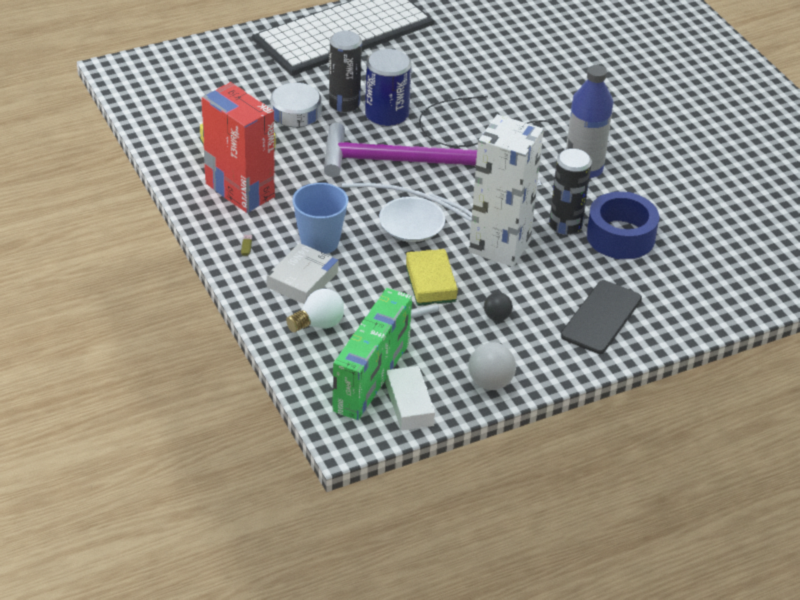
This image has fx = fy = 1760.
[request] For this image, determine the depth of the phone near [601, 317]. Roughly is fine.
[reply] 259 cm.
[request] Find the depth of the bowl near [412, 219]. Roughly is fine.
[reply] 275 cm.
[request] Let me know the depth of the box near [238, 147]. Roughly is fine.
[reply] 268 cm.
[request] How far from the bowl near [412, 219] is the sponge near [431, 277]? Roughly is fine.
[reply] 16 cm.
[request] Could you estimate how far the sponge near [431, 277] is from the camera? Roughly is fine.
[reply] 262 cm.
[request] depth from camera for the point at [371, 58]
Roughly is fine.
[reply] 288 cm.
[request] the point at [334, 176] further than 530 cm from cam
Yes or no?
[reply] No.
